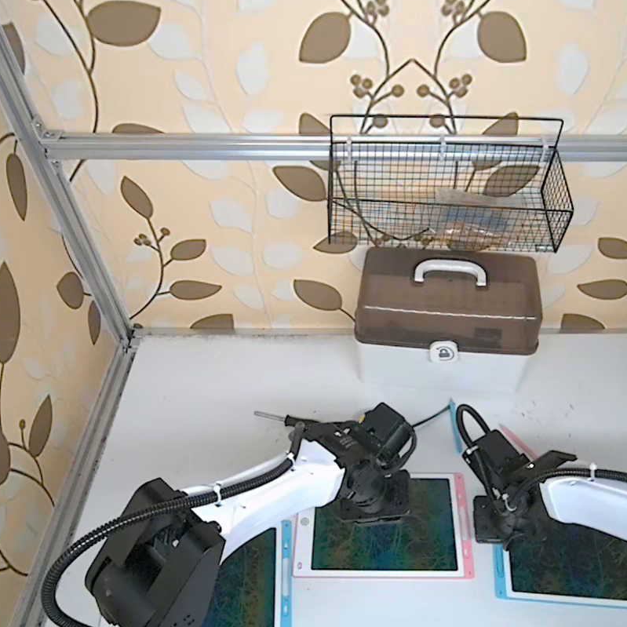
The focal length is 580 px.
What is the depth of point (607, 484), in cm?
60.3
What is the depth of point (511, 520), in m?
0.768
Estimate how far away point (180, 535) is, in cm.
51.2
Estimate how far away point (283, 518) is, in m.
0.576
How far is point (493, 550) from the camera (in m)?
0.929
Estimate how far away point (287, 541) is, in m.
0.937
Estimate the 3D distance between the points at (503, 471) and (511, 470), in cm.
1.1
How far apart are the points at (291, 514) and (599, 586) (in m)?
0.561
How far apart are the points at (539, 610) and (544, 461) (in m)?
0.291
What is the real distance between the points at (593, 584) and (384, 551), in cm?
32.6
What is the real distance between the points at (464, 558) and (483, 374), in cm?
34.0
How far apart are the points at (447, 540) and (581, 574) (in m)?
0.211
